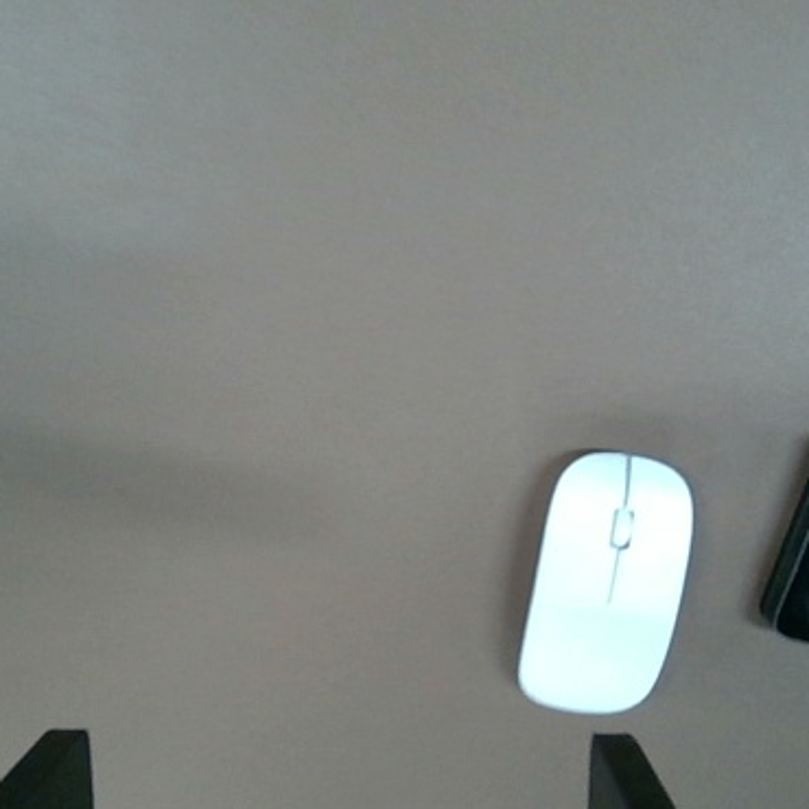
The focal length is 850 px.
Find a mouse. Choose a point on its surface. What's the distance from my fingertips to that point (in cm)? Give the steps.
Where the fingertips would meet: at (340, 780), depth: about 16.4 cm
Mouse: at (617, 532), depth: about 32.4 cm
Forward = object depth - fingertip depth = 32.4 - 16.4 = 16.0 cm
Right of the fingertips: about 9.6 cm
Down from the fingertips: about -3.5 cm
Distance = sqrt(forward^2 + right^2 + down^2) = sqrt(16.0^2 + 9.6^2 + (-3.5)^2) = 19.0 cm
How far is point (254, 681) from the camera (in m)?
0.371
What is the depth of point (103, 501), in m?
0.354
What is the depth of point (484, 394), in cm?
33.7
